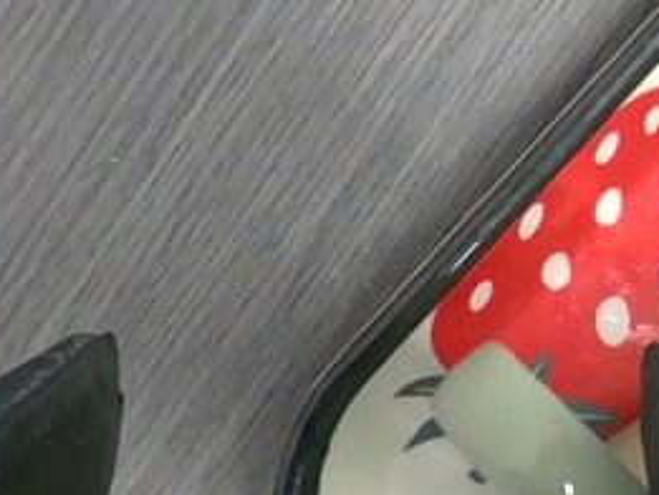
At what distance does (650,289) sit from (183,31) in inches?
4.20

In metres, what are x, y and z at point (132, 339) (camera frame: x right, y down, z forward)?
(-0.039, 0.018, 0.222)

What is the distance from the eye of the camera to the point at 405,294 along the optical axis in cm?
20.7

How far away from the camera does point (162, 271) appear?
22.1cm

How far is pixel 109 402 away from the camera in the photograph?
0.491 feet

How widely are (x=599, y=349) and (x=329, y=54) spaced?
0.264 ft

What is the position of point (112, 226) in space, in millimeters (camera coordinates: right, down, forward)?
(-43, -4, 220)

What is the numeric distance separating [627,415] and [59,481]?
5.16 inches

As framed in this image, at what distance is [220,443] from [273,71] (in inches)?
2.98

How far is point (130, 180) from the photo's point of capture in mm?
219

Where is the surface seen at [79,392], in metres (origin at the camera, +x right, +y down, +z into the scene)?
(-0.030, 0.017, 0.133)

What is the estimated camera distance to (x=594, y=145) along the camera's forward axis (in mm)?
206

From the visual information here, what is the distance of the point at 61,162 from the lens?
219 millimetres

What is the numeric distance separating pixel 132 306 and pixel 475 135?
77 mm

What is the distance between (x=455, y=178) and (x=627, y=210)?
0.115 ft

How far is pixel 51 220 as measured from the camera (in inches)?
8.66

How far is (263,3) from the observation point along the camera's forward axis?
21.6 cm

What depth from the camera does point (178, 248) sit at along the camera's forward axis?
0.723 feet
